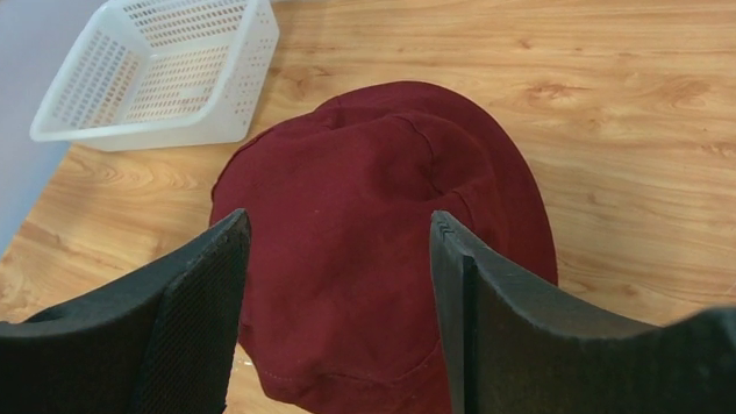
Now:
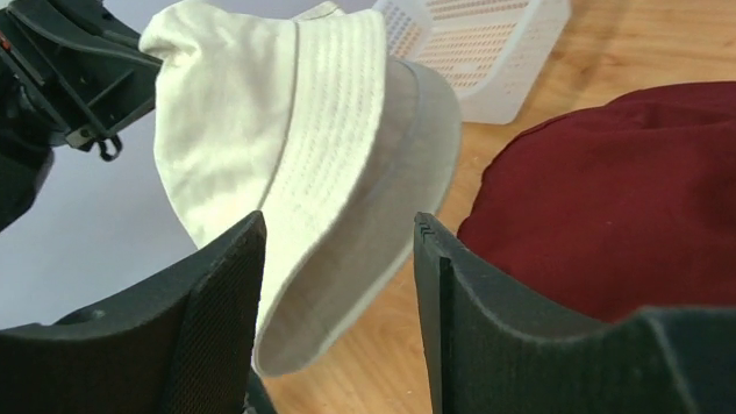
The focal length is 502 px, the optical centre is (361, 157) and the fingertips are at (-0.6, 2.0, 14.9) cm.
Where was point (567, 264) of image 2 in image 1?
[291, 253]
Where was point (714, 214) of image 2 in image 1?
[386, 187]
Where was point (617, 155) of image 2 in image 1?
[315, 154]
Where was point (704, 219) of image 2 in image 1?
[380, 192]
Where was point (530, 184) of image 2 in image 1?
[252, 192]
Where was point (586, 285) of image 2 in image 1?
[308, 266]
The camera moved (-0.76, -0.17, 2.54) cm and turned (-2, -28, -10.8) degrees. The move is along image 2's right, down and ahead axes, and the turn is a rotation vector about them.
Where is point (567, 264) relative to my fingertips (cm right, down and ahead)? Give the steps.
Match in image 1: (291, 253)
Lens distortion: too large to triangulate
Estimated depth: about 18.6 cm
Right of the camera = (x - centre x) * depth / focal length = (567 - 361) * 18.6 / 502 = 7.6 cm
Down from the camera = (y - centre y) * depth / focal length = (264 - 157) * 18.6 / 502 = 4.0 cm
From the fingertips = (right, down, depth) - fingertips = (7.6, 4.0, 18.6) - (-0.6, 2.0, 14.9) = (8.2, 2.0, 3.7) cm
Is that point where the fingertips would close? no
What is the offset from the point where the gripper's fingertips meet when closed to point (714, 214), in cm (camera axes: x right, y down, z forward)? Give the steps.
Match in image 1: (386, 187)
Lens distortion: too large to triangulate
Estimated depth: about 16.8 cm
Right of the camera: about 12.0 cm
Down from the camera: about 1.9 cm
From the fingertips = (right, down, depth) - fingertips = (12.0, 1.9, 16.8) - (-0.6, 2.0, 14.9) = (12.6, -0.1, 1.9) cm
Is that point where the fingertips would close? no
